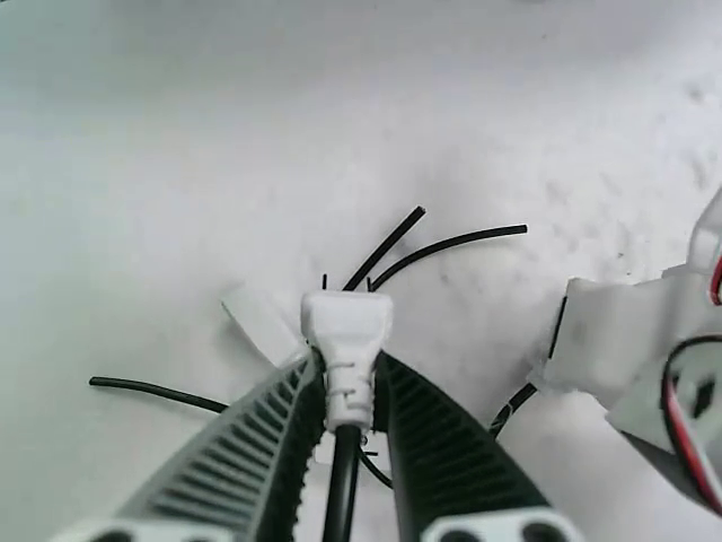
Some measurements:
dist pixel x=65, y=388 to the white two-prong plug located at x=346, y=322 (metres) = 0.245
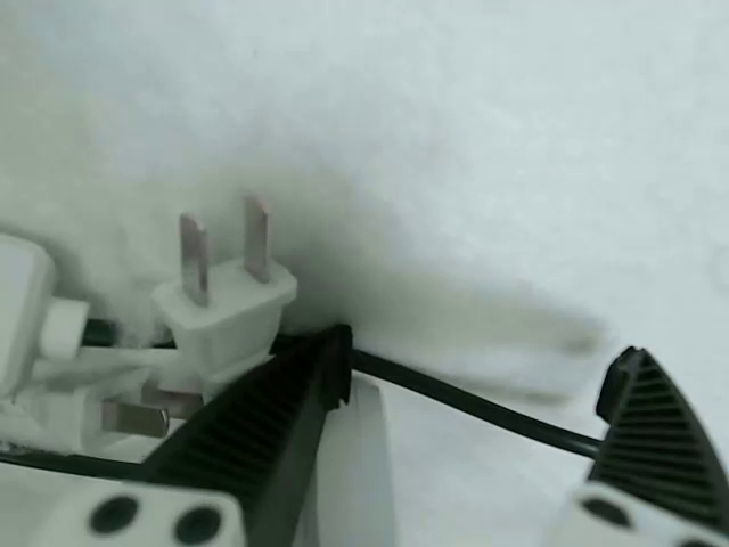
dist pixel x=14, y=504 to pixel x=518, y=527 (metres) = 0.179
